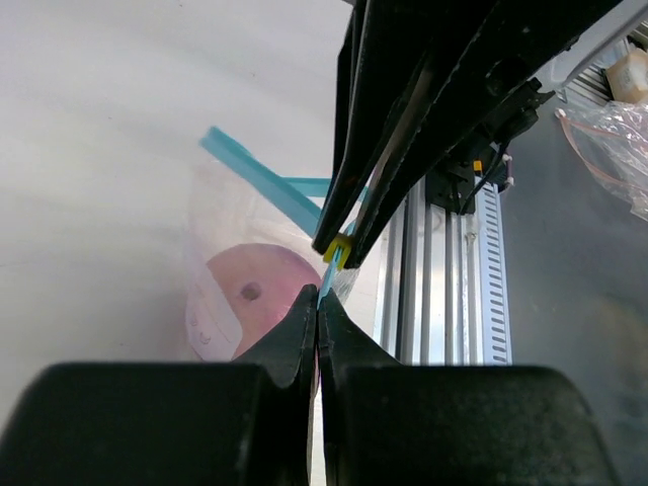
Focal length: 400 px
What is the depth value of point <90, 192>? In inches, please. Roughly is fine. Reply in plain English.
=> Point <90, 192> is at a depth of 13 in.
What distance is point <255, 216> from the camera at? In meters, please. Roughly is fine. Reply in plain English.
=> In this image, the depth of point <255, 216> is roughly 0.39 m.
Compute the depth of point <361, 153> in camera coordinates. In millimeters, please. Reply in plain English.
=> The z-distance from the camera to point <361, 153> is 114 mm.
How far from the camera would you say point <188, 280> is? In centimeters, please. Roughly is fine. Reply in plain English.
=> From where the picture was taken, point <188, 280> is about 34 cm away.
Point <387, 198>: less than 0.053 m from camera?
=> No.
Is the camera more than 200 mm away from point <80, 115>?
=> Yes.
